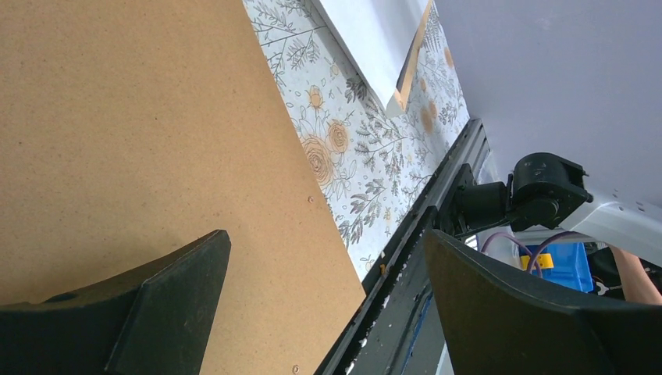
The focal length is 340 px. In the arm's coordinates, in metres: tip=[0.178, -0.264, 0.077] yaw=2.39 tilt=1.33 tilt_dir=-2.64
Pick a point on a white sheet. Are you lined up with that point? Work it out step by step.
White sheet: pixel (373, 25)
Going straight down, the gripper lands at: (235, 246)
Error right in the image ≈ 0.134 m
Error up in the image ≈ 0.243 m
Image right, in the arm's axes = (cos(yaw), sin(yaw)) = (cos(2.39), sin(2.39)) = (-0.731, 0.683)
Image up, in the arm's axes = (-sin(yaw), cos(yaw)) = (-0.683, -0.731)
Move = error right × image right + error up × image up = 0.134 × (-0.731, 0.683) + 0.243 × (-0.683, -0.731) = (-0.264, -0.086) m
Target = tip + move = (0.178, -0.264) + (-0.264, -0.086) = (-0.086, -0.350) m
Distance to move = √((-0.264)² + (-0.086)²) = 0.278 m
Lined up (within 0.02 m)? 0.278 ≥ 0.02, so no
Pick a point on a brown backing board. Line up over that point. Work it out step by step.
Brown backing board: pixel (152, 156)
Going straight down, the gripper lands at: (235, 246)
Error right in the image ≈ -0.052 m
Error up in the image ≈ 0.038 m
Image right, in the arm's axes = (cos(yaw), sin(yaw)) = (cos(2.39), sin(2.39)) = (-0.731, 0.683)
Image up, in the arm's axes = (-sin(yaw), cos(yaw)) = (-0.683, -0.731)
Move = error right × image right + error up × image up = -0.052 × (-0.731, 0.683) + 0.038 × (-0.683, -0.731) = (0.012, -0.063) m
Target = tip + move = (0.178, -0.264) + (0.012, -0.063) = (0.190, -0.327) m
Distance to move = √(0.012² + (-0.063)²) = 0.064 m
Already lined up (within 0.02 m)? 0.064 ≥ 0.02, so no
